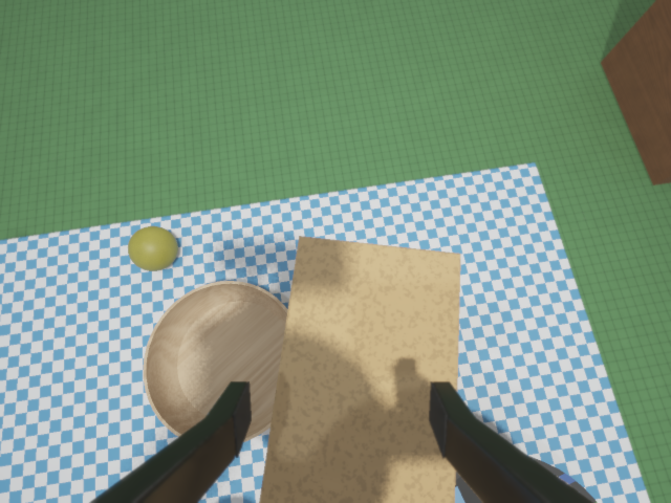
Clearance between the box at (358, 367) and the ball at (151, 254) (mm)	142
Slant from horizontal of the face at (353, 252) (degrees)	0
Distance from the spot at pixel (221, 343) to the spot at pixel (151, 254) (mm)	102
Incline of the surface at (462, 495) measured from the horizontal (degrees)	0
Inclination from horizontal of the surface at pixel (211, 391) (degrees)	0
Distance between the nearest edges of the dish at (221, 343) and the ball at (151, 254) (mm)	43
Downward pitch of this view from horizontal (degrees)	74
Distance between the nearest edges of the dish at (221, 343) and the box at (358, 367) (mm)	5
